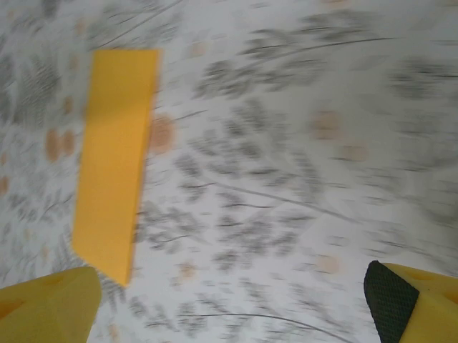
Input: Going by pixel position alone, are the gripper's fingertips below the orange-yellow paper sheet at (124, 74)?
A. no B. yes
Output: B.
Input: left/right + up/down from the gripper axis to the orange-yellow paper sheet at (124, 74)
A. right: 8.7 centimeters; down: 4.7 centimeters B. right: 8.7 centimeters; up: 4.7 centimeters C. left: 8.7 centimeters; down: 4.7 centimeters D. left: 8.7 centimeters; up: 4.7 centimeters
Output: D.
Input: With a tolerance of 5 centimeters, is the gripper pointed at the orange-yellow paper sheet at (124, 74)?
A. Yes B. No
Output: B.
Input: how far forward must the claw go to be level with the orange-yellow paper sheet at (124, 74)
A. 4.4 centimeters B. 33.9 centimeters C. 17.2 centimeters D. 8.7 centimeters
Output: C.
